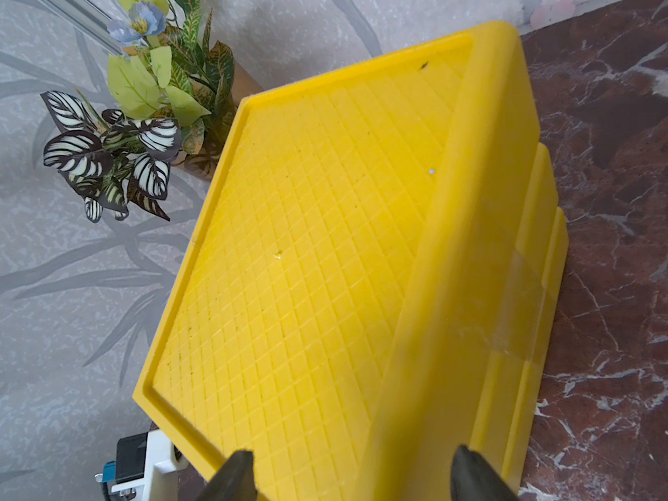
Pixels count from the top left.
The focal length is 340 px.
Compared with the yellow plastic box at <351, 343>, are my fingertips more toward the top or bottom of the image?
bottom

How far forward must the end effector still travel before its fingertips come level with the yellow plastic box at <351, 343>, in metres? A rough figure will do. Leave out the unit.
0.04

